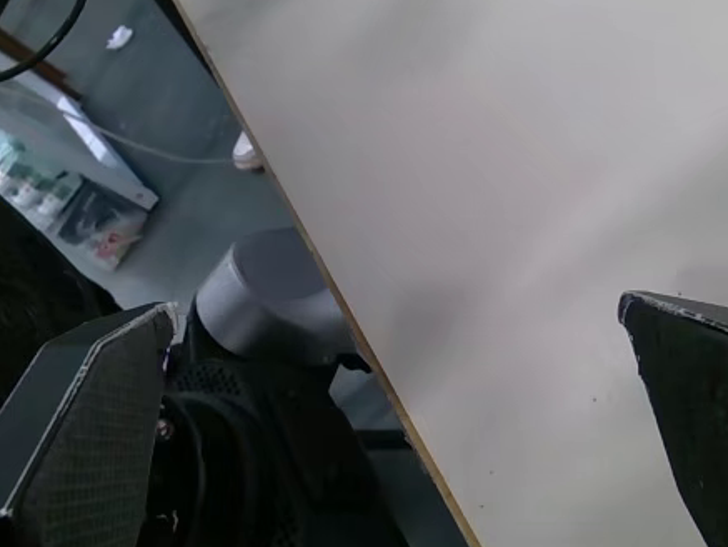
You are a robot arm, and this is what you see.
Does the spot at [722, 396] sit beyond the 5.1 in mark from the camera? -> No.
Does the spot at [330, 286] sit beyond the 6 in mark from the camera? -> Yes.
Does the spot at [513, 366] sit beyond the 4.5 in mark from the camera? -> Yes.
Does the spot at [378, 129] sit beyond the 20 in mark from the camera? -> No.
